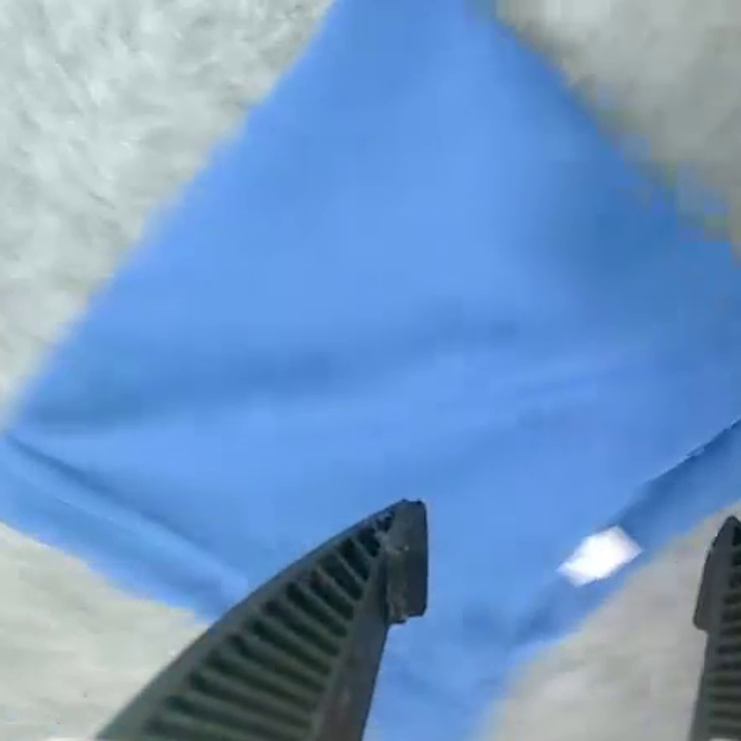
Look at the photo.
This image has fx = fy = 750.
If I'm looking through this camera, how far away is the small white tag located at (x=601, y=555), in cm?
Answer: 22.0 cm
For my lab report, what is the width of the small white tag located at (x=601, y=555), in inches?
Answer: 0.5 in
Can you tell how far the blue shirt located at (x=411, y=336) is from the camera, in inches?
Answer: 8.2 in
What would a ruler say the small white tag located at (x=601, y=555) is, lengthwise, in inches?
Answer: 0.8 in
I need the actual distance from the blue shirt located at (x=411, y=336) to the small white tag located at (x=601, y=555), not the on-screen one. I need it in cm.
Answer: 8.4 cm
